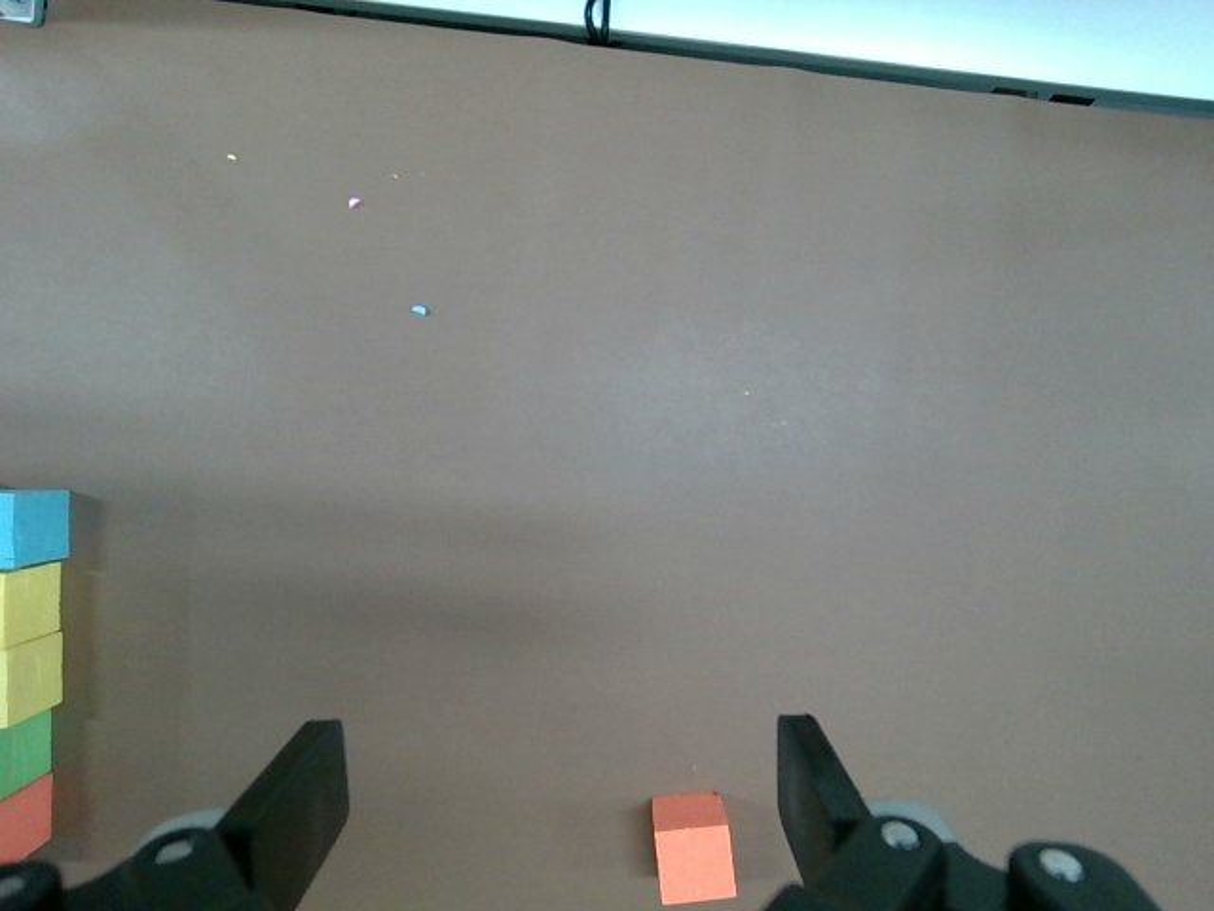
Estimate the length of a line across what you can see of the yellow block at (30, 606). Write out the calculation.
True size: about 6.0 cm
Edge pixels: (30, 568), (30, 640)
Apparent size = 640 - 568 = 72 px
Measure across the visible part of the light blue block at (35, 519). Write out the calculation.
True size: about 6.0 cm
Edge pixels: (35, 490), (35, 564)
Apparent size = 564 - 490 = 74 px
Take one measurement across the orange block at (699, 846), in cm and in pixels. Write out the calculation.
True size: about 5.9 cm
Edge pixels: (657, 851), (731, 843)
Apparent size = sqrt((731 - 657)^2 + (851 - 843)^2) = 74 px
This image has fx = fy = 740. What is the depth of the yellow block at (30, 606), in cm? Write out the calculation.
Depth = focal length * true size / apparent size = 740 * 6.0 / 72 = 61.7 cm
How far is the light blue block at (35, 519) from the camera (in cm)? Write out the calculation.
Depth = focal length * true size / apparent size = 740 * 6.0 / 74 = 60.0 cm
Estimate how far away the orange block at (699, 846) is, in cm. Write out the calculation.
Depth = focal length * true size / apparent size = 740 * 5.9 / 74 = 59.0 cm
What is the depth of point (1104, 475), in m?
0.63
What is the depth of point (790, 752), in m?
0.14
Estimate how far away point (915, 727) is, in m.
0.64
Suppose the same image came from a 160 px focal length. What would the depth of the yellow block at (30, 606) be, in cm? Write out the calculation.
Depth = focal length * true size / apparent size = 160 * 6.0 / 72 = 13.3 cm
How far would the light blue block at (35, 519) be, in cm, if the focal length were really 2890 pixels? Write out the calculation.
Depth = focal length * true size / apparent size = 2890 * 6.0 / 74 = 234.3 cm
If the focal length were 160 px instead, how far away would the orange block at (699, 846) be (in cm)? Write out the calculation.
Depth = focal length * true size / apparent size = 160 * 5.9 / 74 = 12.8 cm
